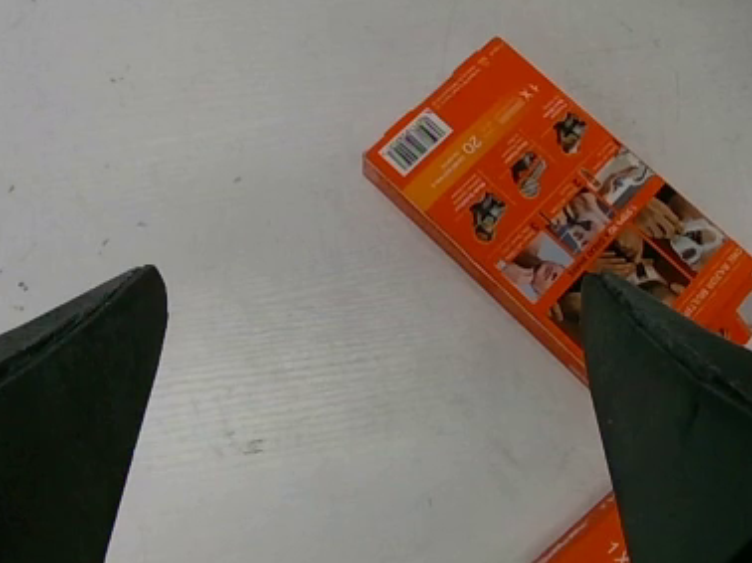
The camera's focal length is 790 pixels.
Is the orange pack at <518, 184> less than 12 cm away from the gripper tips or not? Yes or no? no
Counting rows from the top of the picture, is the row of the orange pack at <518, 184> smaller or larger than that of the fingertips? smaller
